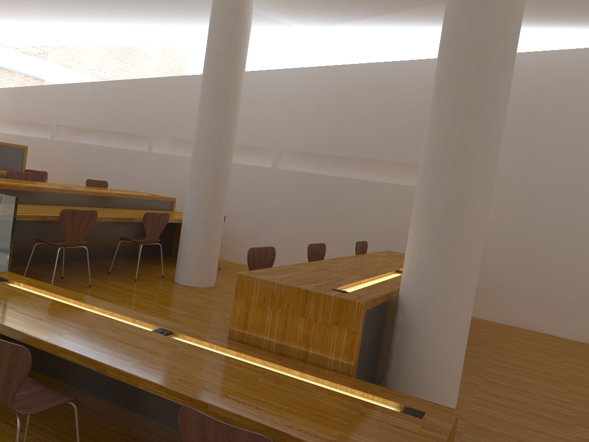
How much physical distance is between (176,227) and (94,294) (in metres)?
2.72

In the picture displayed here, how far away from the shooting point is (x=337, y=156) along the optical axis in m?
6.60

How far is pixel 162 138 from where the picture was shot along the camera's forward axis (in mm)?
8019

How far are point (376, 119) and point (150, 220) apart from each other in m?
3.01

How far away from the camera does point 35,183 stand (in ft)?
18.2

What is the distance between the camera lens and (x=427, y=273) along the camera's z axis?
112 inches

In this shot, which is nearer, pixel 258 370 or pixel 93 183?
pixel 258 370

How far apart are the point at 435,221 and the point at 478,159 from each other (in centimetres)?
41

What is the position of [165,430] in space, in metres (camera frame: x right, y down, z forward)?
(-0.75, 1.22, 2.96)

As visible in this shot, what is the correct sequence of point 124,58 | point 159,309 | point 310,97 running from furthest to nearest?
1. point 124,58
2. point 310,97
3. point 159,309

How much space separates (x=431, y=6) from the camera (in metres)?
5.28

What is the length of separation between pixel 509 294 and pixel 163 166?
5.14 metres

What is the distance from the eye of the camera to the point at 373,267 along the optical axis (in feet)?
13.2

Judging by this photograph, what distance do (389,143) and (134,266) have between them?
132 inches

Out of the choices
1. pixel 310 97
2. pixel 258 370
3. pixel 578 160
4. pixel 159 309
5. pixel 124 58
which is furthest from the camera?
pixel 124 58

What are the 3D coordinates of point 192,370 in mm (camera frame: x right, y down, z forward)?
(-463, 684, 2329)

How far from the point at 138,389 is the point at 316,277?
1.28 meters

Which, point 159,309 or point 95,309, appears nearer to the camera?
point 95,309

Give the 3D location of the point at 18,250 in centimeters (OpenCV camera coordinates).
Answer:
(-267, 29, 492)

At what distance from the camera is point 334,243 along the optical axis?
653 cm

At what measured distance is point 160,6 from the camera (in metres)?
6.83

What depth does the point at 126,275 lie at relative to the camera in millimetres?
5235

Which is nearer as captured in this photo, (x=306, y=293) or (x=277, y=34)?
(x=306, y=293)
